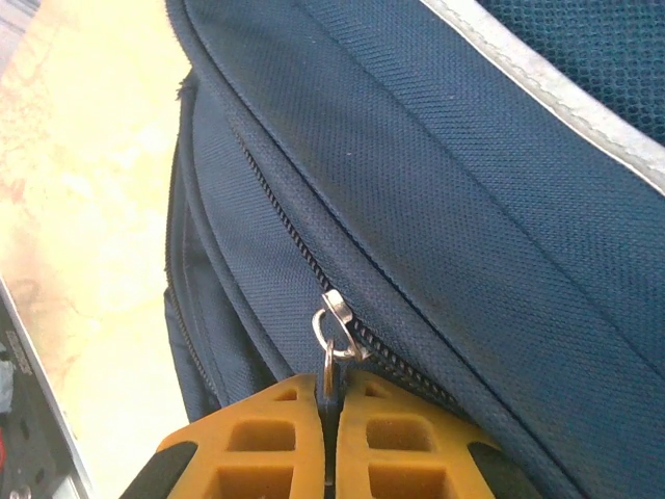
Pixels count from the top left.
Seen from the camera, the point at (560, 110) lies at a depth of 9.4 centimeters.
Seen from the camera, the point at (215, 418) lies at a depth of 7.1 centimeters.
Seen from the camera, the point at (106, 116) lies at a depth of 30.7 centimeters.
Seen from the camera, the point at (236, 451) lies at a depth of 6.4 centimeters.
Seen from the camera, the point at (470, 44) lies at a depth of 10.3 centimeters.
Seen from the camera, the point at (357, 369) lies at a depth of 8.7 centimeters.
